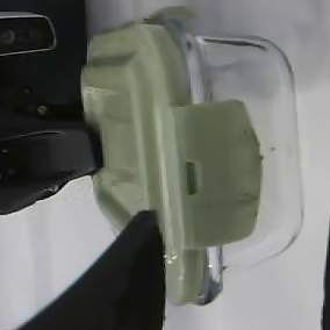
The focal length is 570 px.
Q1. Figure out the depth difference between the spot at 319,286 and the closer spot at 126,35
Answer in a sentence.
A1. Relative to the spot at 126,35, the spot at 319,286 is further back by 11.7 cm.

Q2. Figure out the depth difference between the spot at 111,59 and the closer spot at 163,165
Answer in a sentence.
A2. Relative to the spot at 163,165, the spot at 111,59 is further back by 5.8 cm.

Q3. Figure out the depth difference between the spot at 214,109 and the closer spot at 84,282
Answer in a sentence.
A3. Relative to the spot at 84,282, the spot at 214,109 is further back by 8.9 cm.

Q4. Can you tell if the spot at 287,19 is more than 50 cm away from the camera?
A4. no

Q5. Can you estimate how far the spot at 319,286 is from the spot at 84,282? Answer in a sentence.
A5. The distance of the spot at 84,282 from the spot at 319,286 is about 27.6 cm.

